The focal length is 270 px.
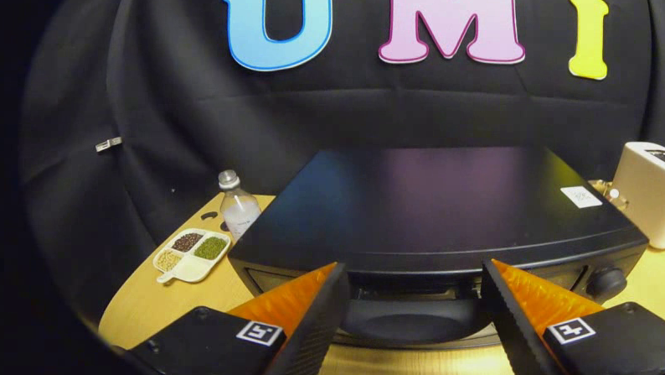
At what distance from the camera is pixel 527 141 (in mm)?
556

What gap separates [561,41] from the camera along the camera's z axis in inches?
15.93

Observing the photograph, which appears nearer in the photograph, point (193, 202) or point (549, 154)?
point (549, 154)

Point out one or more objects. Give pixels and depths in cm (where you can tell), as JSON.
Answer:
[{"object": "black toaster oven", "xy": [440, 203], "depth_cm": 20.6}, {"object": "round knob", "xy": [607, 280], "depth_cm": 11.2}, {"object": "clear water bottle", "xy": [238, 205]}, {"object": "white slot toaster", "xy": [662, 191]}]

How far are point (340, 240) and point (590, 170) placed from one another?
844 millimetres

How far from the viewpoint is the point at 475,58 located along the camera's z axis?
0.493m

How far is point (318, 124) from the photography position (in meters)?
0.641

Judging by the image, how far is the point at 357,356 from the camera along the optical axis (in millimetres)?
258

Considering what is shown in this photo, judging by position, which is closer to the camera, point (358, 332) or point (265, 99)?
point (358, 332)

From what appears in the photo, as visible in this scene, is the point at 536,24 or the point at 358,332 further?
the point at 536,24

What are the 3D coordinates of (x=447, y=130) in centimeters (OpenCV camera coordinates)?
(26.7, -15.3, 58.9)

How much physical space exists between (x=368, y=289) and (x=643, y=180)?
49.6 cm

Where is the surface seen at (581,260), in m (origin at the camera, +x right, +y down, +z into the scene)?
(0.149, 0.062, 0.115)

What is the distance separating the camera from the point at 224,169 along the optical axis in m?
0.730

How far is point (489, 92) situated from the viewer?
522 mm

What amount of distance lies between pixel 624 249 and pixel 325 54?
0.648 metres

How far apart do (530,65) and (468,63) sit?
165 mm

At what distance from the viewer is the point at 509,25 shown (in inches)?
16.82
